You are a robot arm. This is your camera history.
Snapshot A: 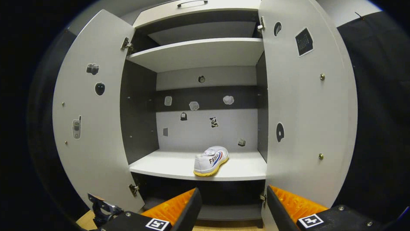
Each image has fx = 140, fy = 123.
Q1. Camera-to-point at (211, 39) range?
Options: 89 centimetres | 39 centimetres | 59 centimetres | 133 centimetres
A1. 39 centimetres

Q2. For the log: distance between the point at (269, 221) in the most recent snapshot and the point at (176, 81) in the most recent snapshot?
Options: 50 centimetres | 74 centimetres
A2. 74 centimetres

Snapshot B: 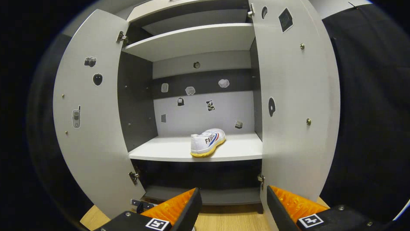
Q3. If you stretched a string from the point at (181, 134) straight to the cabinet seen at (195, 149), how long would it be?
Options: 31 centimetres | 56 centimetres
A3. 31 centimetres

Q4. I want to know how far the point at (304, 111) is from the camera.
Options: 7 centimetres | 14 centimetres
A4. 14 centimetres

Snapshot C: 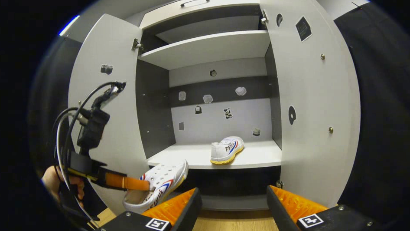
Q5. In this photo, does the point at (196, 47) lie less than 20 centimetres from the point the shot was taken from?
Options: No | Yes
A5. No

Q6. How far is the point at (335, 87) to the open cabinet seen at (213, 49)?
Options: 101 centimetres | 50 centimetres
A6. 50 centimetres

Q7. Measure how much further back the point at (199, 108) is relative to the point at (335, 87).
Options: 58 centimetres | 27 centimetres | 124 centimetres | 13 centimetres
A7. 58 centimetres

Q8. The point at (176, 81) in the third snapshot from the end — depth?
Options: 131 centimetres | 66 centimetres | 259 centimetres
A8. 66 centimetres

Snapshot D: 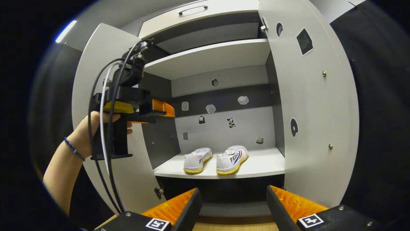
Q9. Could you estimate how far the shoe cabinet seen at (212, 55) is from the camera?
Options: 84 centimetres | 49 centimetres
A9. 49 centimetres

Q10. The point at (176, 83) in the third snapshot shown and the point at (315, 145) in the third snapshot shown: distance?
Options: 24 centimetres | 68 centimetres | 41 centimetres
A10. 68 centimetres

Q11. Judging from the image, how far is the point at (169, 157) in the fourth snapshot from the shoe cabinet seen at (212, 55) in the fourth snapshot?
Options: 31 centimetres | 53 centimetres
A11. 53 centimetres

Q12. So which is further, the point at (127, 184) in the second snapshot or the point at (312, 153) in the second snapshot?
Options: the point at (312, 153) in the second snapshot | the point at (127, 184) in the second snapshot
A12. the point at (127, 184) in the second snapshot

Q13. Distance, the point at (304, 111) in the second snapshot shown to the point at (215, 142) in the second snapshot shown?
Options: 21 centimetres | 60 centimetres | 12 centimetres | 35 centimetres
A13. 35 centimetres

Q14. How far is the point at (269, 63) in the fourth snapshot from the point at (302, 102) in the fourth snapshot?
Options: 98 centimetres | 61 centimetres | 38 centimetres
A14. 38 centimetres

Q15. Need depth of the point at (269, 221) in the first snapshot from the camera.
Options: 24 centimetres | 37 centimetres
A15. 24 centimetres

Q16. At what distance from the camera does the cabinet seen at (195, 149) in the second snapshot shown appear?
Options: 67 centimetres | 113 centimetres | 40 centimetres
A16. 40 centimetres

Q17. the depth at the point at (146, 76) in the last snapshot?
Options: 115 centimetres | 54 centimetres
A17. 54 centimetres

